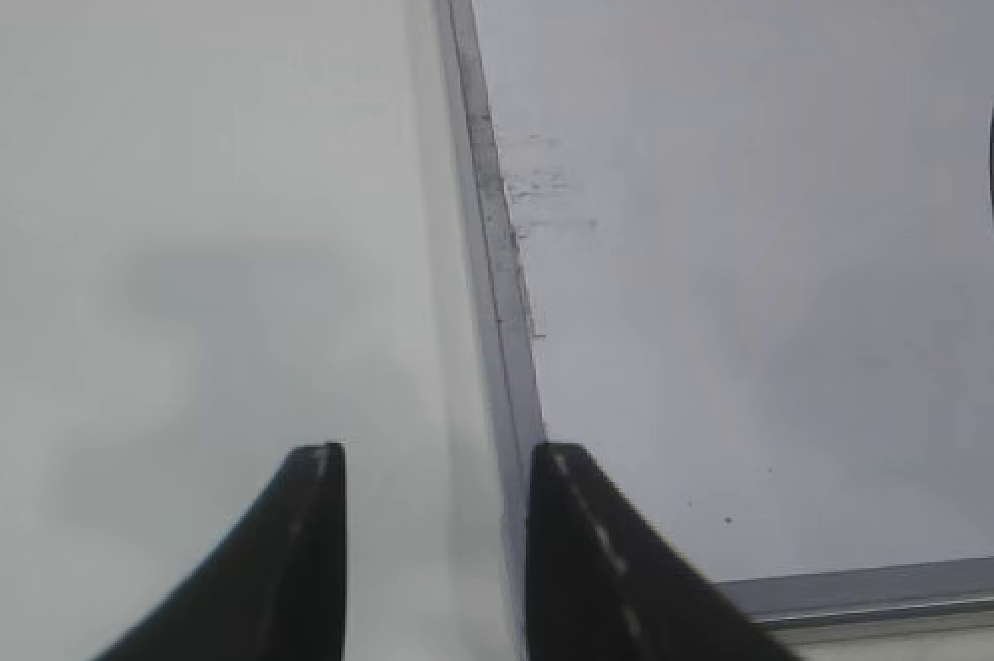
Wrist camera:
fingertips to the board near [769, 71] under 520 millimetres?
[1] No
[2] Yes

[2] Yes

